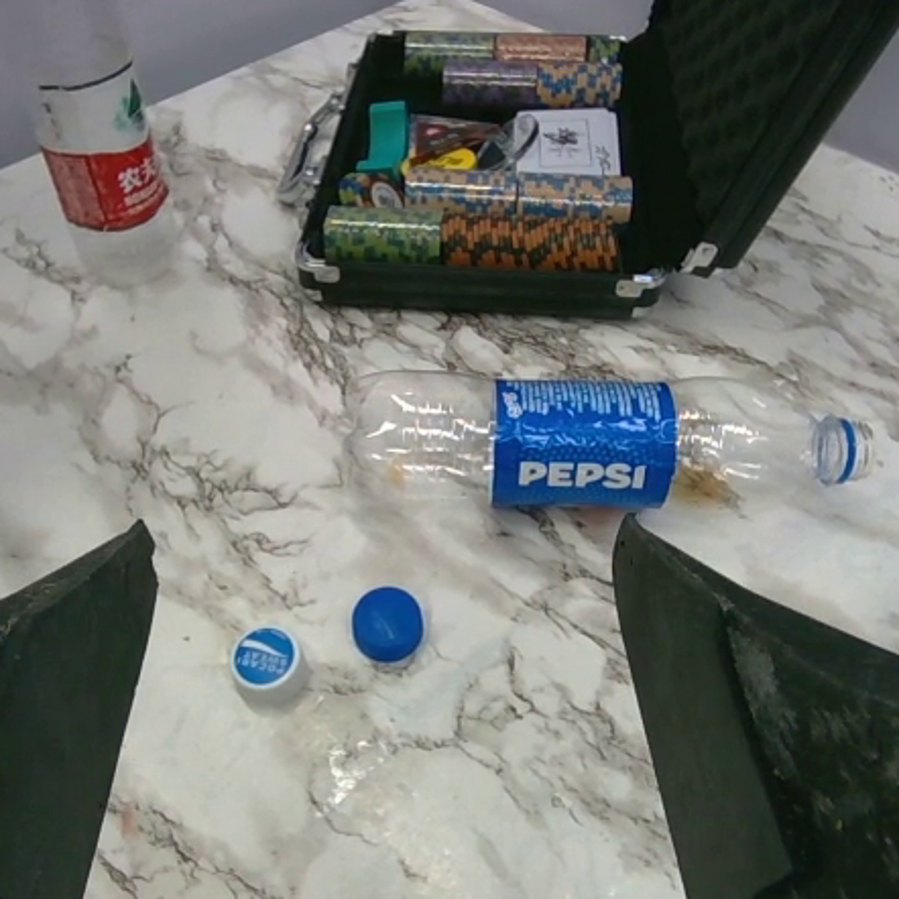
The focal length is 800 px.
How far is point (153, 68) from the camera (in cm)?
66.1
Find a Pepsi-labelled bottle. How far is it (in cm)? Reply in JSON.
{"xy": [519, 442], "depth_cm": 33.8}
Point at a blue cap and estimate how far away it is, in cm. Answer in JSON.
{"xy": [389, 621], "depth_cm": 33.2}
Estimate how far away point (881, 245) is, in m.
0.504
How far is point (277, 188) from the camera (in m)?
0.547
